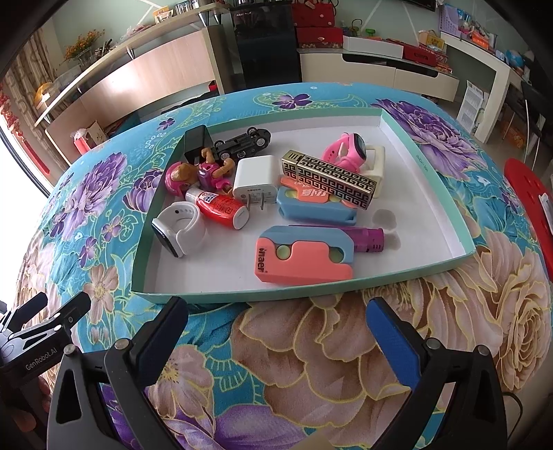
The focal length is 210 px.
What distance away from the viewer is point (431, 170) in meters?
0.167

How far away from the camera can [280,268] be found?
0.146 meters

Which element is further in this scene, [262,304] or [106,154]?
[106,154]

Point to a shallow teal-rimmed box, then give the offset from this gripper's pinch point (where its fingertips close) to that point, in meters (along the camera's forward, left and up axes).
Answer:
(446, 265), offset (-0.002, -0.134, 0.015)

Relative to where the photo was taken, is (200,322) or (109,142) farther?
(109,142)

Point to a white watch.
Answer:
(180, 230)

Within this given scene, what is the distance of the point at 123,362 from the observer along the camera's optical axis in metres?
0.049

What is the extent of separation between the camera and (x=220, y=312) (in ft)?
0.515

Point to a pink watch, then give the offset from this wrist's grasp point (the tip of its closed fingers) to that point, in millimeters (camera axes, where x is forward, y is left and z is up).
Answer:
(346,151), offset (52, -66, 119)

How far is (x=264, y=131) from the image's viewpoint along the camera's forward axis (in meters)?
0.234

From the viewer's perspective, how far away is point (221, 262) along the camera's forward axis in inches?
7.03

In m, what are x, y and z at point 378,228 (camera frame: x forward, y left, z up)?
(0.173, -0.091, 0.009)

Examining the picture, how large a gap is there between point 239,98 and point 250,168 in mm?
256

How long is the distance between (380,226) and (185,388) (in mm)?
214

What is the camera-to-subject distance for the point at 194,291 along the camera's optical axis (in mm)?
168

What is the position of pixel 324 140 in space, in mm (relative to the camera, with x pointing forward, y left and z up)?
(247, -63, 125)

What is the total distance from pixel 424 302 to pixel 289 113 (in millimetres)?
267

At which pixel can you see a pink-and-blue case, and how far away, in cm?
(304, 256), 14.5 cm

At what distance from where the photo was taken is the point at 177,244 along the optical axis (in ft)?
0.555

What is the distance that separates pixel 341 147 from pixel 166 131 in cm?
32.5

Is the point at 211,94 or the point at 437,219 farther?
the point at 211,94

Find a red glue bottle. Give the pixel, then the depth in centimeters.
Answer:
(223,209), 18.1 centimeters

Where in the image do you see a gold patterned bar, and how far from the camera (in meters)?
(332,178), 0.154 meters
